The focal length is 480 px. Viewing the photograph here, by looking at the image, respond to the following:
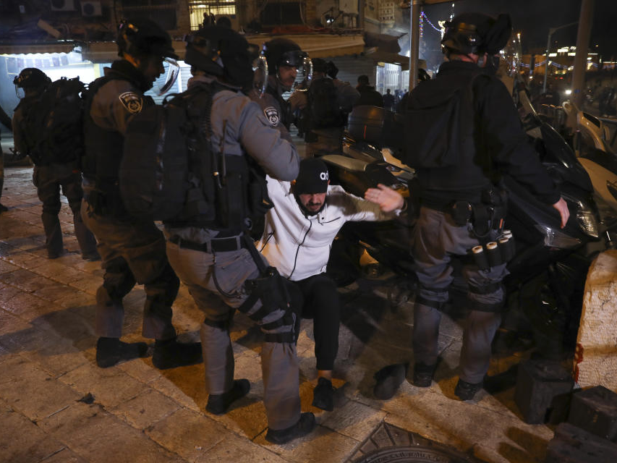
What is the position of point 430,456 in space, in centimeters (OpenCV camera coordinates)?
(60, 110, 238)

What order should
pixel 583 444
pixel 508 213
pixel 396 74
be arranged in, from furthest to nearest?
pixel 396 74, pixel 508 213, pixel 583 444

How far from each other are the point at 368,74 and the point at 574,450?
761 inches

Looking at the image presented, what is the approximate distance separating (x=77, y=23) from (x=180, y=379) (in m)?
20.0

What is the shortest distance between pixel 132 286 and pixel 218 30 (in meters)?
1.92

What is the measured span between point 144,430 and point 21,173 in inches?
424

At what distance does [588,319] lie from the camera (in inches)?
100

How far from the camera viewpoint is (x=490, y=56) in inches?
107

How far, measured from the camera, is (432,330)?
9.68 ft

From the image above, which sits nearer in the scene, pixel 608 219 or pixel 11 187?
pixel 608 219

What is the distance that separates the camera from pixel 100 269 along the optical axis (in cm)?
505

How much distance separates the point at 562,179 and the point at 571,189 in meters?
0.10

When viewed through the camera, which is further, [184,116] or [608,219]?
[608,219]

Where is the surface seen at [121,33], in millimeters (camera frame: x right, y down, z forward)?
(-1161, -1230, 2965)

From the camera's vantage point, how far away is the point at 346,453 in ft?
7.91

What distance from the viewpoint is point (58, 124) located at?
11.9ft

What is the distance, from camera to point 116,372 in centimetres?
318

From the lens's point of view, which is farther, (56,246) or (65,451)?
(56,246)

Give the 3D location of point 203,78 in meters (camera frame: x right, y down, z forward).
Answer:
(-0.50, -0.72, 2.26)

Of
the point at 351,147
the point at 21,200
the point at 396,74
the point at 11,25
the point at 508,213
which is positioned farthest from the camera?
the point at 396,74

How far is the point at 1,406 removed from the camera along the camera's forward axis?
284 centimetres

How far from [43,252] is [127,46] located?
12.1ft

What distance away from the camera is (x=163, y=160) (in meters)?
2.12
